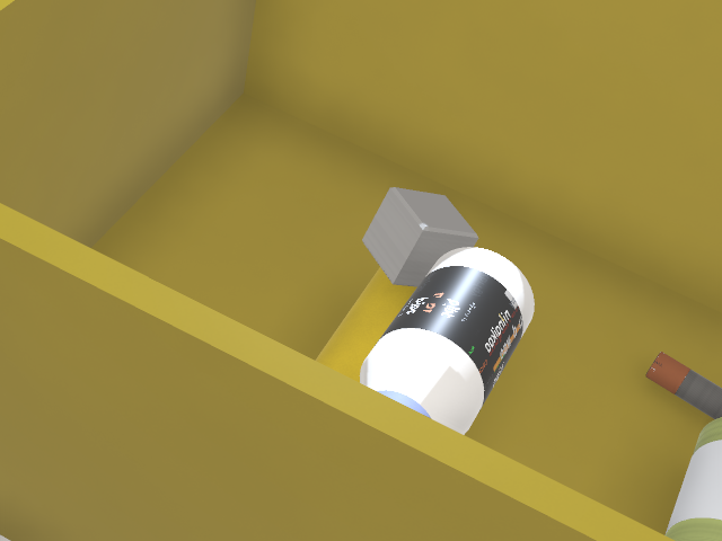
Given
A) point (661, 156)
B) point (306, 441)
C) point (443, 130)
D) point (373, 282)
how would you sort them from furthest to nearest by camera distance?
point (443, 130), point (661, 156), point (373, 282), point (306, 441)

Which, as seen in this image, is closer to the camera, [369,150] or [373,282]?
[373,282]

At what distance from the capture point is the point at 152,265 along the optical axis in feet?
1.850

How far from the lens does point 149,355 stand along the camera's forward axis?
34.0 centimetres

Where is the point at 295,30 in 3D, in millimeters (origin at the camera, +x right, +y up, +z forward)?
(-34, 124, 620)

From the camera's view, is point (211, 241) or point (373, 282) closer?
point (373, 282)

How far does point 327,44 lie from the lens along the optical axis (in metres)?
0.616

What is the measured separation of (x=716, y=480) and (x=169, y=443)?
0.777 feet

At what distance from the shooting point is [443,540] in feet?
1.093

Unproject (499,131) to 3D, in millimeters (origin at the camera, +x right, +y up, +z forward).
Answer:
(70, 70, 602)

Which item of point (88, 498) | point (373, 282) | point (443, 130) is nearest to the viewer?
point (88, 498)

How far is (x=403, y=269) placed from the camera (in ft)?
1.613

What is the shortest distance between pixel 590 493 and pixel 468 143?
0.635ft

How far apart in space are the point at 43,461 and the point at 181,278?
6.58 inches

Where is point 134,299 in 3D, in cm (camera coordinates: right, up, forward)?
(-6.3, -0.8, 33.0)

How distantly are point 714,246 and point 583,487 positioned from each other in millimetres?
147

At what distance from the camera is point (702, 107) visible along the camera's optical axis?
0.544 metres

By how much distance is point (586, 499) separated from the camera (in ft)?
1.022

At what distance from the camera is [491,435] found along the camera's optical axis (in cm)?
53.1

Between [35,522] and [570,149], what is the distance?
1.015ft

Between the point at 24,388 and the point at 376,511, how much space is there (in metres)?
0.124

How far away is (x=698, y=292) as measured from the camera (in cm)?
61.0
